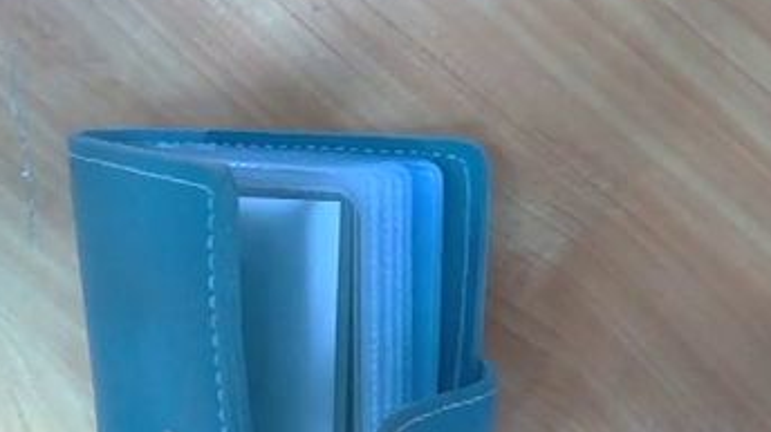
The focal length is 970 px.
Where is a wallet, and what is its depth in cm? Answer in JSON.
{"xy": [281, 247], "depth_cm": 15.8}
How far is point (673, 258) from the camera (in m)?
0.182
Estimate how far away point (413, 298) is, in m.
0.171
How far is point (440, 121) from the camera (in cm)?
18.4
